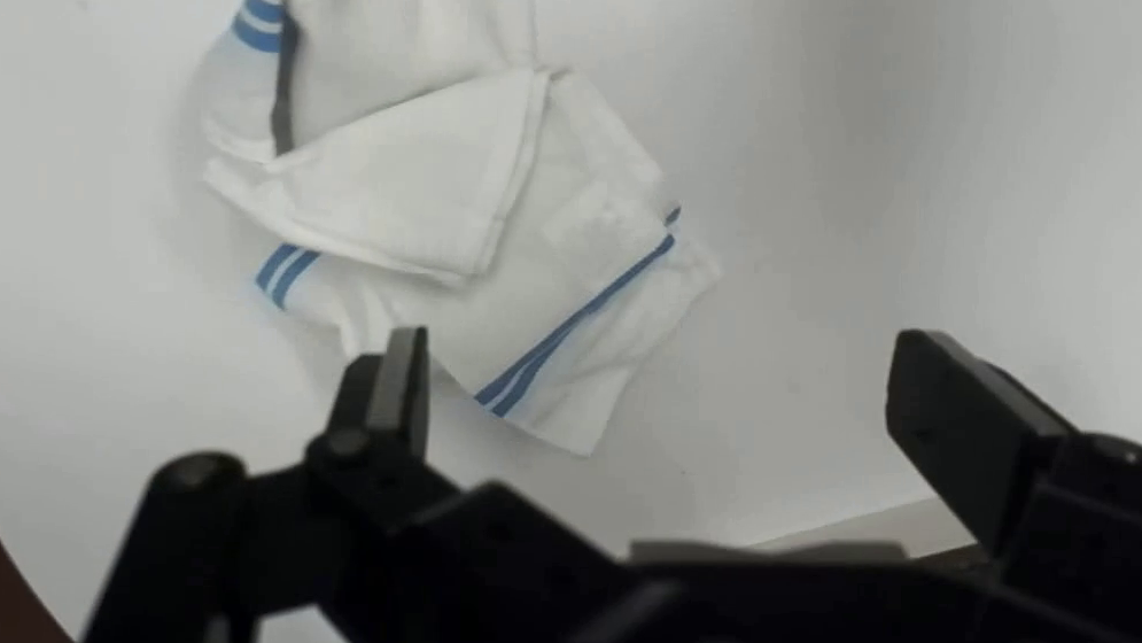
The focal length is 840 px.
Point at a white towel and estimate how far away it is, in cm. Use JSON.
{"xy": [464, 176], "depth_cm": 40.7}
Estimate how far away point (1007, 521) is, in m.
0.13
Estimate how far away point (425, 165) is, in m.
0.40
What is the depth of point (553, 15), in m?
0.48
